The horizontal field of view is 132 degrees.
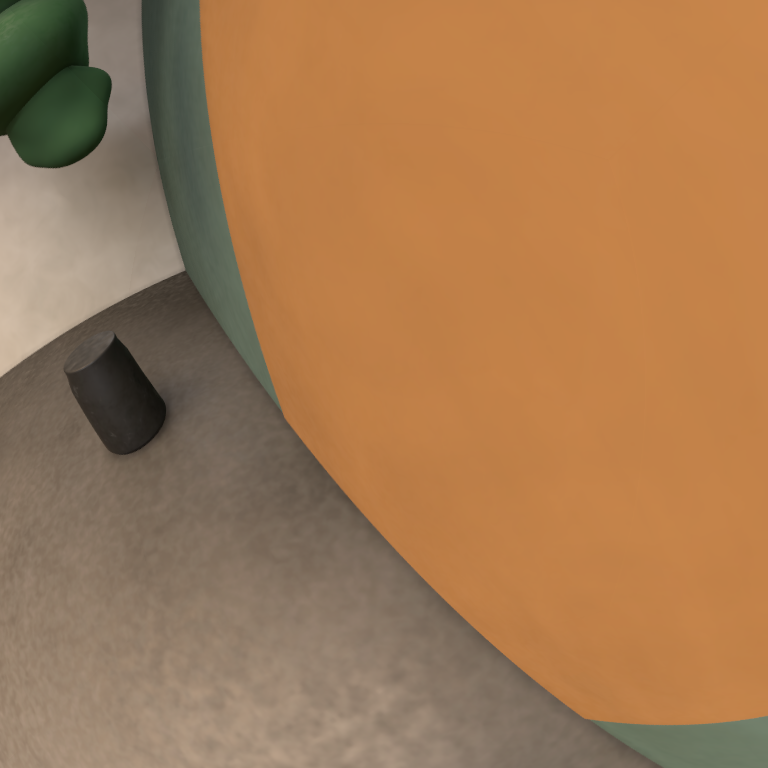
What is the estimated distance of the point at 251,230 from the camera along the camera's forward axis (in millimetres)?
497

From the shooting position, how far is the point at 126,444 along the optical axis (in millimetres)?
1101

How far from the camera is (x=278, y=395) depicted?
0.92 metres

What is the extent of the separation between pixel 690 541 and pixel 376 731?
2.781ft

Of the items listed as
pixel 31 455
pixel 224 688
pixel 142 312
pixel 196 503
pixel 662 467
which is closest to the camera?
pixel 662 467

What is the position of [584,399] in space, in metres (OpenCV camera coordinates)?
(0.117, 0.009, 0.170)

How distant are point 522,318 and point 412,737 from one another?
3.059 ft

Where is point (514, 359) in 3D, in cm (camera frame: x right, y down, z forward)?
(8.4, -1.6, 20.3)

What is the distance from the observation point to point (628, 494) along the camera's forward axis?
16.4cm

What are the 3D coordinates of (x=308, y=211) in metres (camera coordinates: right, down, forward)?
(-0.082, -0.187, 0.321)

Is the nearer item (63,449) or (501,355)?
(501,355)

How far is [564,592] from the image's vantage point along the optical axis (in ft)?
0.84

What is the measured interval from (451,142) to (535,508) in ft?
0.91

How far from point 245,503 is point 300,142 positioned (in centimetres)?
104.5

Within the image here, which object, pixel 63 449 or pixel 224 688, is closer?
pixel 224 688

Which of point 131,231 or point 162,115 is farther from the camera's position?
point 131,231

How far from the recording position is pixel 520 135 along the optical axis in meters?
0.12

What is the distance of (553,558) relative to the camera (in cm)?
25.2

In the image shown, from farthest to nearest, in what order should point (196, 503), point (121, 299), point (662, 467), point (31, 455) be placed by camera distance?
point (121, 299) > point (31, 455) > point (196, 503) > point (662, 467)

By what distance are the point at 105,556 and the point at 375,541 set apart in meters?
1.00

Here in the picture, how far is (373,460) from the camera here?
1.680 feet

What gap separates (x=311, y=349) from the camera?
19.94 inches

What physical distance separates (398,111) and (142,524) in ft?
4.39
